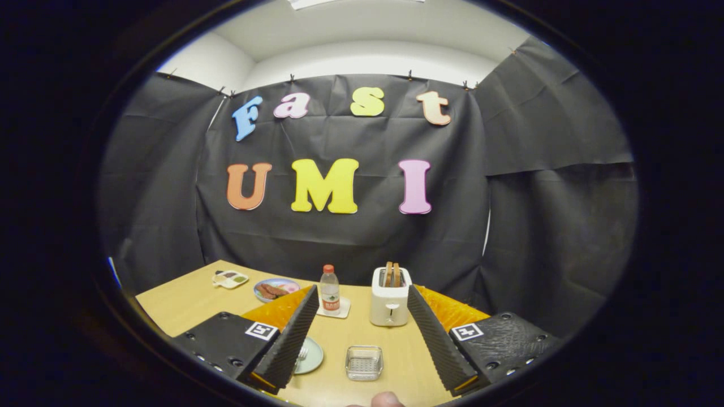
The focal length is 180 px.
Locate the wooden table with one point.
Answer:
[186,305]

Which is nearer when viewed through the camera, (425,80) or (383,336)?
(383,336)

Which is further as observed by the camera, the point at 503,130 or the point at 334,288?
the point at 503,130

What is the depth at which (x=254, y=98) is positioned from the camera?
2.843 ft

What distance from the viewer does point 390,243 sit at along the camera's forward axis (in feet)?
2.866

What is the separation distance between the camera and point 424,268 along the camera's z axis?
2.856 feet

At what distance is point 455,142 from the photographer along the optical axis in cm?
83.2

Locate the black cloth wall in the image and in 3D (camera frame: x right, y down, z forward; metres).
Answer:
(350, 237), at (-0.079, 0.175, 0.878)

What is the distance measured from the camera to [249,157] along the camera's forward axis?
2.865ft

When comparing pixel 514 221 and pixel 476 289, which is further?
pixel 476 289

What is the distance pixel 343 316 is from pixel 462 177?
2.917 feet

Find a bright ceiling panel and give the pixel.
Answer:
(356, 3)

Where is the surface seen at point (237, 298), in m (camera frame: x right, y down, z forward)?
(-0.513, 0.419, 0.481)

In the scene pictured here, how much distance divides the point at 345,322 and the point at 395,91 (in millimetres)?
1301

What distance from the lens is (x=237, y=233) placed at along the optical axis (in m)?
0.865

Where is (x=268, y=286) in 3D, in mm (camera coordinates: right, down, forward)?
(-404, 375, 595)

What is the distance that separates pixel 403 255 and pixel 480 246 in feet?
1.375

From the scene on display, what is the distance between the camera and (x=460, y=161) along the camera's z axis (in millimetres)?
844

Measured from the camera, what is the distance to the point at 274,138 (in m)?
0.878

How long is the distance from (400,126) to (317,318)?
106.2 centimetres
